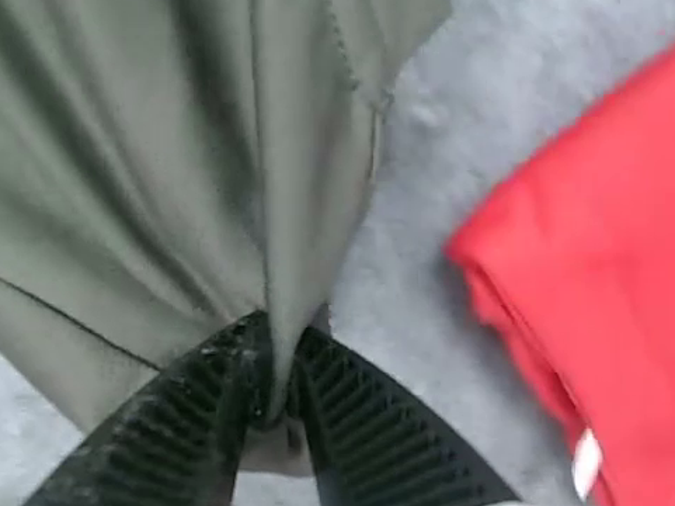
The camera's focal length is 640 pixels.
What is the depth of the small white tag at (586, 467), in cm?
19.4
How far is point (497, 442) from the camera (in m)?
0.217
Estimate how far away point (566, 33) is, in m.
0.176
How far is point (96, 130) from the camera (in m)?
0.156
